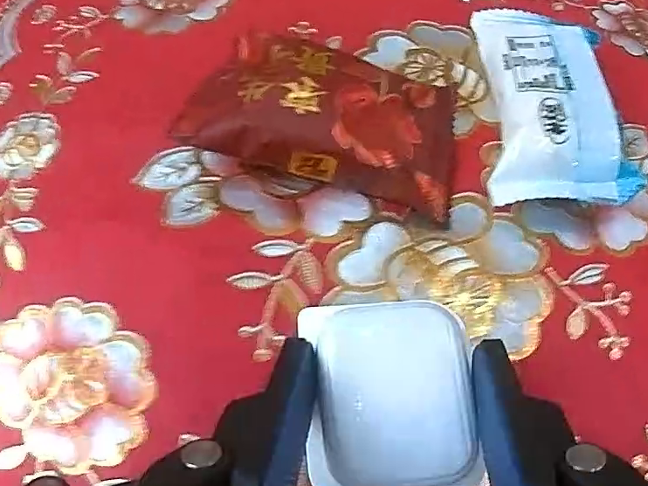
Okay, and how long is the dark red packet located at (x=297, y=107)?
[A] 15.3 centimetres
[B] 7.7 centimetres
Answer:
[B] 7.7 centimetres
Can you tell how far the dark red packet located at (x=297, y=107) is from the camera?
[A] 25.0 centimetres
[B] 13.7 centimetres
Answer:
[B] 13.7 centimetres
